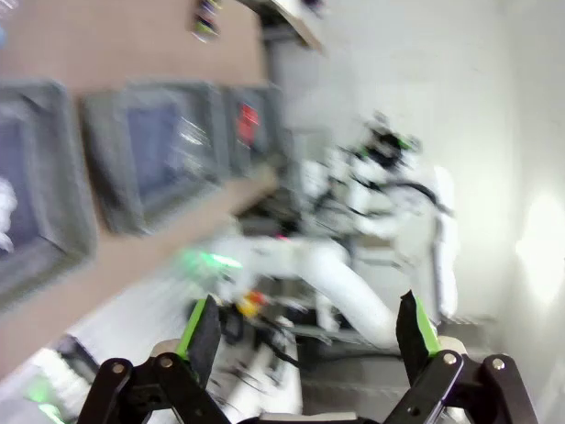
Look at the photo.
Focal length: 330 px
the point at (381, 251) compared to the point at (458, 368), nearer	the point at (458, 368)
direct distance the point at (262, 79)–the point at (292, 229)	130.4 centimeters
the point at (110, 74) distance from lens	46.2 centimeters
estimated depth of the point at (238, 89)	70.7 centimeters
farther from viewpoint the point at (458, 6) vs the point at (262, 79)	the point at (458, 6)
